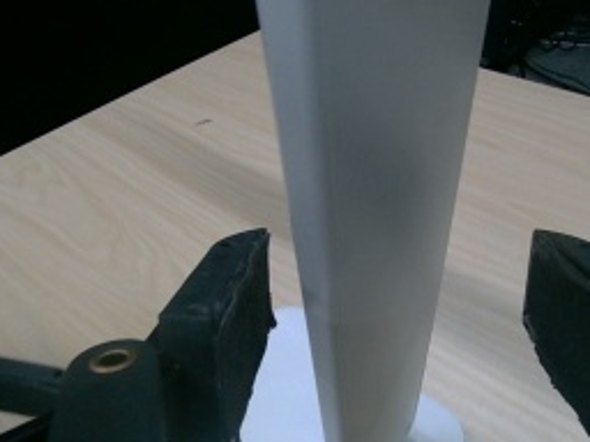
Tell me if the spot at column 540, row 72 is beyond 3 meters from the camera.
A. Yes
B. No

B. No

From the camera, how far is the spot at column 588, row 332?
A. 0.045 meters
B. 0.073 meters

B. 0.073 meters

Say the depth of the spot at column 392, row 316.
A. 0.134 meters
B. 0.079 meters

A. 0.134 meters

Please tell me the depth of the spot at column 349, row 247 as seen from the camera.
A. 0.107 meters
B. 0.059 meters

A. 0.107 meters

